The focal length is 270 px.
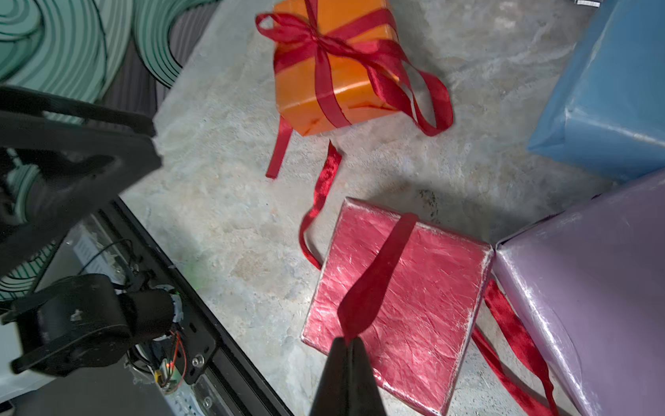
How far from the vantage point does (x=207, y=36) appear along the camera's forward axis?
0.468m

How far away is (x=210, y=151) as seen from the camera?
426mm

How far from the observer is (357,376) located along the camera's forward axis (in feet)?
0.245

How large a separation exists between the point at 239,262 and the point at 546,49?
17.38 inches

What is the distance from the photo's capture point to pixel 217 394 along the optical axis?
14.01 inches

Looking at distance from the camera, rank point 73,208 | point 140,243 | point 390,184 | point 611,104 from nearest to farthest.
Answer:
point 73,208
point 611,104
point 390,184
point 140,243

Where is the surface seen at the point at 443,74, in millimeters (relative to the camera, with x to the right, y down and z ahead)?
(135, -151, 315)

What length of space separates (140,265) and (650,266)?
0.580 meters

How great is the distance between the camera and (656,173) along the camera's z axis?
0.177 m

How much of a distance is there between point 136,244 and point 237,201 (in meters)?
0.202

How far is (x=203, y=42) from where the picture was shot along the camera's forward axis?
1.542ft

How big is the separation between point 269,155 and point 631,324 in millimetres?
385

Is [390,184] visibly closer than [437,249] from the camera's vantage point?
No

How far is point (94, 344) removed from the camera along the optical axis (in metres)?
0.284

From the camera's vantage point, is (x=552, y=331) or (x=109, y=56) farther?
(x=109, y=56)

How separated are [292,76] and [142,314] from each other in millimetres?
331

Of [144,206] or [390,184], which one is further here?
[144,206]

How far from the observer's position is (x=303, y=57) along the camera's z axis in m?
0.289

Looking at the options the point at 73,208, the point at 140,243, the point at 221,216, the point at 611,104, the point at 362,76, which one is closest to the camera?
the point at 73,208

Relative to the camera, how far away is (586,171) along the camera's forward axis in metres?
0.242

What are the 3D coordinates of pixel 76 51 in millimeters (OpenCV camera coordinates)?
(-394, -225, 418)

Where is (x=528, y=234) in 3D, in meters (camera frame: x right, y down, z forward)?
(0.150, 0.019, 0.199)

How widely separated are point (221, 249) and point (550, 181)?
0.411m
